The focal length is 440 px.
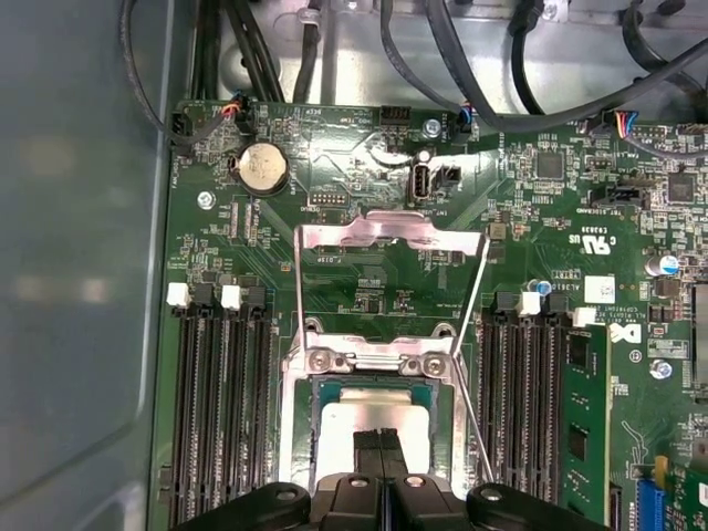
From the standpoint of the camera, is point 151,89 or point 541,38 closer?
point 151,89

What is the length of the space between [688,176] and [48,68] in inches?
9.35

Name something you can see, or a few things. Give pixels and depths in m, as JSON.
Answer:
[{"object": "cpu", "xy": [371, 410], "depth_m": 0.172}, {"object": "socket", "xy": [333, 356], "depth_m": 0.176}]

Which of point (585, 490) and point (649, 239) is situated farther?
point (649, 239)

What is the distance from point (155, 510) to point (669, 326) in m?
0.227

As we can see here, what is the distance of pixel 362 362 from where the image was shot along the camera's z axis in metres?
0.176

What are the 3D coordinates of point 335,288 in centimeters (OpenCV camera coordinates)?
(-0.7, 0.8, 18.3)

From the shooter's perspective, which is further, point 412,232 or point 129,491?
point 129,491

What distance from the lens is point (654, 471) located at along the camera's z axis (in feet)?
0.592

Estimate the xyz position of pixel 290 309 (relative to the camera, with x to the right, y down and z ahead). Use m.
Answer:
(-0.025, 0.016, 0.183)

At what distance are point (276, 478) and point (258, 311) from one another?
7.0 cm

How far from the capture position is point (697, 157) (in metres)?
0.177

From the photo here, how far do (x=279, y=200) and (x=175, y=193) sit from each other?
0.044 metres

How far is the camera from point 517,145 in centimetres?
18.9

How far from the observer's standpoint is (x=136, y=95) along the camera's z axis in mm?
153

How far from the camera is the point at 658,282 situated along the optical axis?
0.604 ft

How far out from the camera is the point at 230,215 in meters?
0.185

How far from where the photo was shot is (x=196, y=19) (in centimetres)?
20.3
